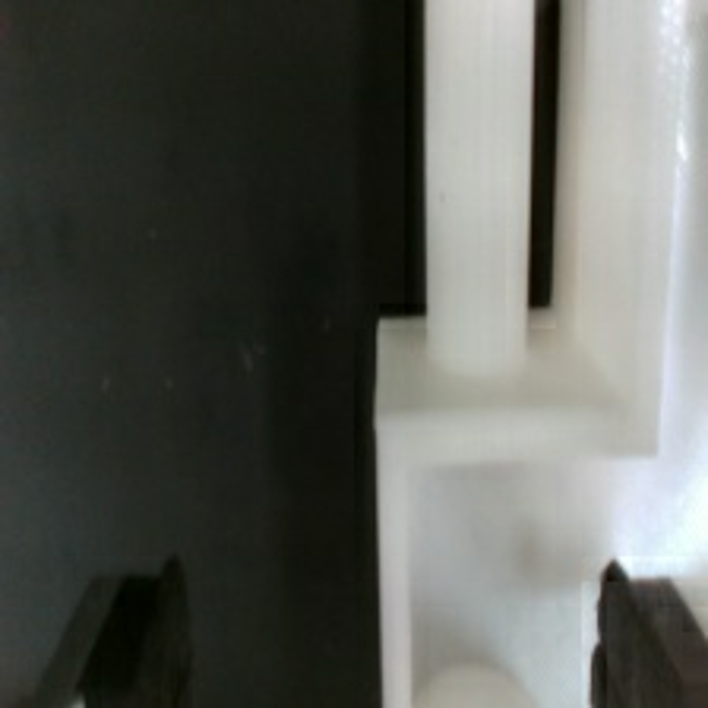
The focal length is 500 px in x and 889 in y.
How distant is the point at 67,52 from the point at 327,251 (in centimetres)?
4.9

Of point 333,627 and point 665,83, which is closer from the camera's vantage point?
point 665,83

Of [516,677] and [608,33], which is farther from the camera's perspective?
[516,677]

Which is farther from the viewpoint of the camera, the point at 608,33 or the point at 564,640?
the point at 564,640

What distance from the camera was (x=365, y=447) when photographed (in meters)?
0.10

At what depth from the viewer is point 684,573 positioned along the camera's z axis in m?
0.10

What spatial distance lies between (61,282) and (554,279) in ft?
0.29

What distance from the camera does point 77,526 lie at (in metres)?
0.10

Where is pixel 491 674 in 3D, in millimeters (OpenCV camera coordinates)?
(26, 36, 98)

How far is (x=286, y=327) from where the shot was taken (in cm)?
9.3

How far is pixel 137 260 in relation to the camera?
0.09m

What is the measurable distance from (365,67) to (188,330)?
42mm

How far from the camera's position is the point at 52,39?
0.285ft

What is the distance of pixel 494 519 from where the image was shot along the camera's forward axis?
9.5 centimetres

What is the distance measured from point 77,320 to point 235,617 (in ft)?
0.15

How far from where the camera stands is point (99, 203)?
9.1 centimetres

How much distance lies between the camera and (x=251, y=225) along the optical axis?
0.09 m

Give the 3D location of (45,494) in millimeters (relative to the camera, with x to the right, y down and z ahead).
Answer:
(-62, 16, 100)

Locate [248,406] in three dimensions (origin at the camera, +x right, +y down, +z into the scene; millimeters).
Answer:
(-21, 6, 95)
